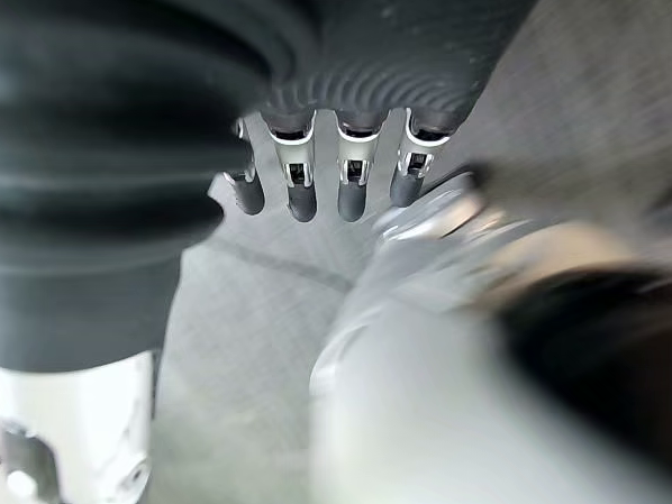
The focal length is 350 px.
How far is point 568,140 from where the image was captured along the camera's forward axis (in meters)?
0.515

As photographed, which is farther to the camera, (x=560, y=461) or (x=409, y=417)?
(x=409, y=417)

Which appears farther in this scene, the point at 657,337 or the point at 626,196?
the point at 626,196

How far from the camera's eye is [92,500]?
0.061m

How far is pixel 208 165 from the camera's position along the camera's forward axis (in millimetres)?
60

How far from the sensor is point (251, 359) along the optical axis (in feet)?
3.367

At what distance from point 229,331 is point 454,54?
3.365ft

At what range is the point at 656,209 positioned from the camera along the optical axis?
0.510m

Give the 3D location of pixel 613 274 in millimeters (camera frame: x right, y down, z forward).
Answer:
(137, 11, 180)

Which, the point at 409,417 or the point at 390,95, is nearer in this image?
the point at 390,95

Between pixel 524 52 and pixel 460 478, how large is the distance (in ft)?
1.788

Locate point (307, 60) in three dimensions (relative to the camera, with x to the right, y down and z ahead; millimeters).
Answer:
(-5, -34, 66)

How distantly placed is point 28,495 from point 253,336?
0.954 meters

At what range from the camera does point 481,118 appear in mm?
541

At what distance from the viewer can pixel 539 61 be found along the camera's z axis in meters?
0.489

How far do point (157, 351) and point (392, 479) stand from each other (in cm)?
11.5

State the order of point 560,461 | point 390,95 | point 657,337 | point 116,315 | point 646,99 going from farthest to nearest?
point 646,99, point 657,337, point 560,461, point 390,95, point 116,315

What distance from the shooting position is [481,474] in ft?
0.395

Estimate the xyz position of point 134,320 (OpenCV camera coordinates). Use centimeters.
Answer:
(-3.6, 1.2, 6.3)

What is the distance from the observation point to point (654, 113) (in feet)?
1.533

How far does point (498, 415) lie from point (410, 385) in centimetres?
4.6

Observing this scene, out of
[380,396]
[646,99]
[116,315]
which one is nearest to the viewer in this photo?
[116,315]
